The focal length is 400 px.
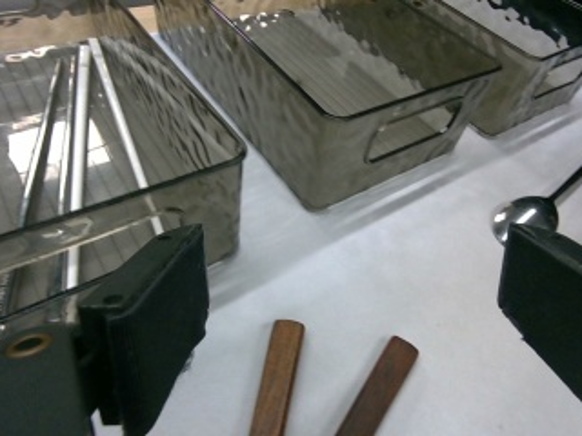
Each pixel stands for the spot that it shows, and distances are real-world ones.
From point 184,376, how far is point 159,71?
169 millimetres

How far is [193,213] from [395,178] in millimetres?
162

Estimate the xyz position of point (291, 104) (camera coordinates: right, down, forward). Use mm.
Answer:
(1, -64, 224)

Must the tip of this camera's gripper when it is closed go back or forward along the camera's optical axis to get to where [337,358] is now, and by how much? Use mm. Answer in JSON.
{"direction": "forward", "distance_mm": 87}

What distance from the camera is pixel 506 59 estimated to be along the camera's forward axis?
0.949 feet

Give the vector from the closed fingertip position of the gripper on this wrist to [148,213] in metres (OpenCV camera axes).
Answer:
(-0.077, -0.009, 0.054)

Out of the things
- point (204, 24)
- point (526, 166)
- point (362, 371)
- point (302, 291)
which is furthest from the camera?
point (526, 166)

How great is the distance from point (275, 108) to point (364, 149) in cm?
6.0

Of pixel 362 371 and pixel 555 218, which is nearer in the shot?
pixel 362 371

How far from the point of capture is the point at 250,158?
286 mm

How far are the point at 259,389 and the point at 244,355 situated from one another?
0.86 inches

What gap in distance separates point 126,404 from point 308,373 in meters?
0.138

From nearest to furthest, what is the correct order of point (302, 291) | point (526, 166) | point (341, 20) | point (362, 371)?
point (362, 371), point (302, 291), point (526, 166), point (341, 20)

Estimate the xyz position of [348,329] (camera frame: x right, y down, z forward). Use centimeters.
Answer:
(3.1, 6.0, 21.0)

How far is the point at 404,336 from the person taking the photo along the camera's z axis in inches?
8.27

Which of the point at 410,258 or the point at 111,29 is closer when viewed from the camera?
the point at 410,258

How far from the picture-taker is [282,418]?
17.2 centimetres

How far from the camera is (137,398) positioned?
0.068 meters

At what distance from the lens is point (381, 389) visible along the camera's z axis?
182 mm

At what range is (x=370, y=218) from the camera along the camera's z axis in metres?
0.261

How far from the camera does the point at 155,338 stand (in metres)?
0.072

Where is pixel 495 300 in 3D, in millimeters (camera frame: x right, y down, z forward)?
(124, 50, 229)

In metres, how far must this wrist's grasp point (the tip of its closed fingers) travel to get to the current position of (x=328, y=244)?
0.133

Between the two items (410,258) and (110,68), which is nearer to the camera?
(410,258)

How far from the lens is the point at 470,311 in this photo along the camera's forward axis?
0.732 ft

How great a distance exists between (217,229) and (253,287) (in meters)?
0.040

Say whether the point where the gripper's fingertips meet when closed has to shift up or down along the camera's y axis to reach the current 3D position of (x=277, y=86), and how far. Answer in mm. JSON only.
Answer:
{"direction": "up", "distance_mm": 84}
